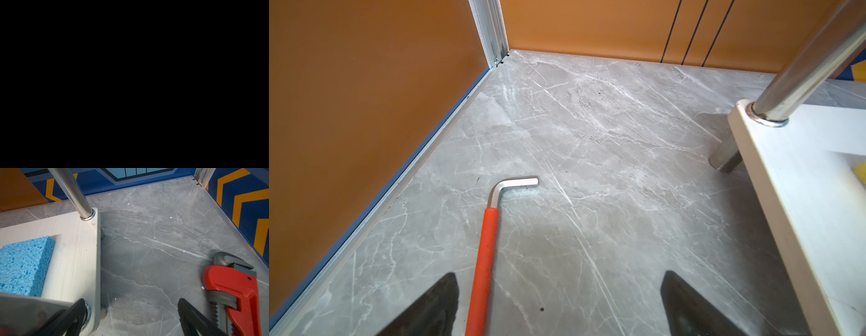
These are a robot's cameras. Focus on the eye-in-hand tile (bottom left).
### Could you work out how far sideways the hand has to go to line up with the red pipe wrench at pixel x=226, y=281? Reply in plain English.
Measured sideways from the fingers, the position of the red pipe wrench at pixel x=226, y=281 is 0.145 meters right.

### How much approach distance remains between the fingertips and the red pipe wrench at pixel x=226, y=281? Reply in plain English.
The remaining forward travel before the fingers are even with the red pipe wrench at pixel x=226, y=281 is 0.047 meters.

